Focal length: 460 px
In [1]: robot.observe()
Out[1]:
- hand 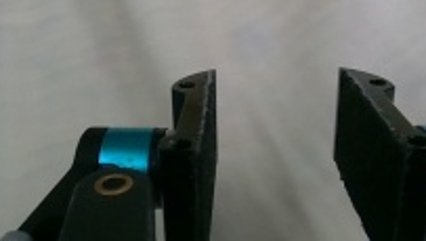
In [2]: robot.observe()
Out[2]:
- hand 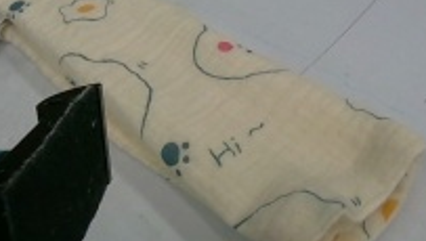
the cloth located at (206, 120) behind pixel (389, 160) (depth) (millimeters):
32
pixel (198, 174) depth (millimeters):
179
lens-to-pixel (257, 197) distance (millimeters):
166
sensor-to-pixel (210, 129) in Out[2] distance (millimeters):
190
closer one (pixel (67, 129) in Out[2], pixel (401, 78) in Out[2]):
pixel (67, 129) in Out[2]
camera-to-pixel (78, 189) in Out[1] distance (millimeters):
68
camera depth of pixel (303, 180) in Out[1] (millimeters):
129
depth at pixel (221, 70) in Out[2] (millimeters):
208
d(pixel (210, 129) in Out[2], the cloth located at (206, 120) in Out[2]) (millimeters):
5
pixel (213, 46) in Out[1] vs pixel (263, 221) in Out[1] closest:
pixel (263, 221) in Out[1]
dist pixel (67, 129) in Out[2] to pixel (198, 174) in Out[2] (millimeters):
98
